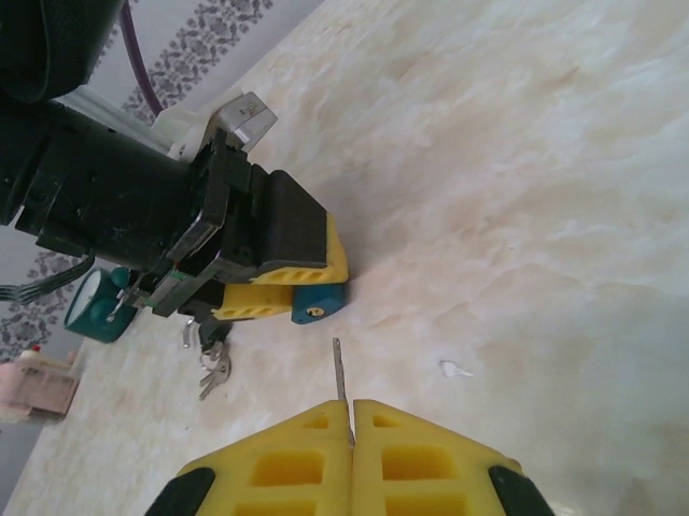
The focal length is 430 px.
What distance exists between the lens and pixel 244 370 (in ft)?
0.972

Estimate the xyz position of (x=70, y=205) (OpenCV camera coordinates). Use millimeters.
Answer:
(-108, -22, 165)

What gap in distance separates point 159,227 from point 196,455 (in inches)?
7.34

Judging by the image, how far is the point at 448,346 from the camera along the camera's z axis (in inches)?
7.42

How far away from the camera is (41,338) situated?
0.682m

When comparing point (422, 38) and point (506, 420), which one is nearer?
point (506, 420)

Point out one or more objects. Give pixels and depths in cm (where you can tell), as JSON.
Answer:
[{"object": "padlock", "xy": [320, 303], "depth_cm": 24.3}, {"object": "key", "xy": [339, 385]}]

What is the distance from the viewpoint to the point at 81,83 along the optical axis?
15.8cm

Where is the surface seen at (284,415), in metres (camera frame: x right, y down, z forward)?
(-0.035, 0.089, 0.245)

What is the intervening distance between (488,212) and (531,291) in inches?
1.97

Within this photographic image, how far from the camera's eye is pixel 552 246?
17.4 cm

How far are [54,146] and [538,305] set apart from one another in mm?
197

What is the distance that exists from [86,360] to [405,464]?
25.74 inches

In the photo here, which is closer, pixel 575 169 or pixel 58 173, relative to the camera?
pixel 58 173

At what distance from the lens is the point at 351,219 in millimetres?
285

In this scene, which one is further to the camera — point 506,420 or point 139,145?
point 139,145

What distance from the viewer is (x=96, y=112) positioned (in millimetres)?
804

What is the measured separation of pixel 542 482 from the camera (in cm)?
13.9
